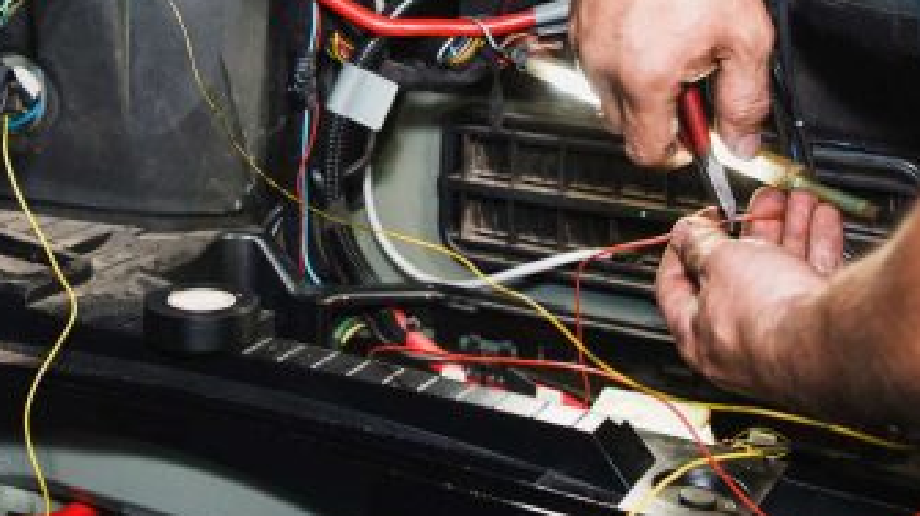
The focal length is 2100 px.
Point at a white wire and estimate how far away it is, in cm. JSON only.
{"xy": [457, 284], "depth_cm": 104.5}
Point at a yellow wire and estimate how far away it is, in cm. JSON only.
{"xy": [443, 248], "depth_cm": 105.8}
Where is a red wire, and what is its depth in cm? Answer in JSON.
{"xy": [720, 470], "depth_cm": 83.9}
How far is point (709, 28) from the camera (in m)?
0.830
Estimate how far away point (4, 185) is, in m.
1.106
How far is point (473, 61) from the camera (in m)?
1.039
